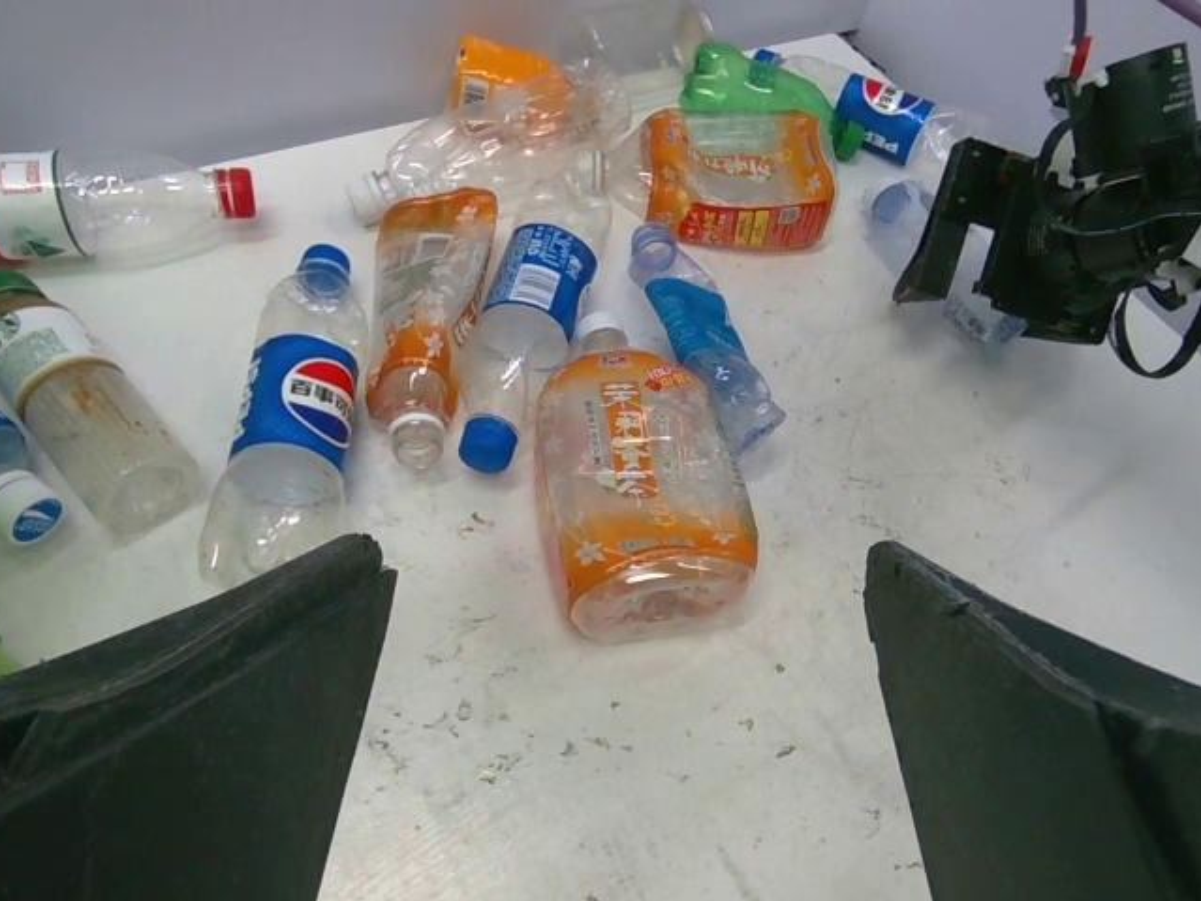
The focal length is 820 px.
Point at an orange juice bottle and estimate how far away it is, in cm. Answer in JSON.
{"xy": [651, 535], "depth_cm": 39.8}
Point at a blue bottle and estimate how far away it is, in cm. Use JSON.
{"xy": [673, 281], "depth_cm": 50.8}
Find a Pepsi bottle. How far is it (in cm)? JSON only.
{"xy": [275, 516], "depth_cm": 39.3}
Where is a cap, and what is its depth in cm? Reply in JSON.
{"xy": [14, 506], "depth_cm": 37.8}
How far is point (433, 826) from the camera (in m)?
0.38
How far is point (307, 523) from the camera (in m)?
0.40
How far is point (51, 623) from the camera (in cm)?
39.3
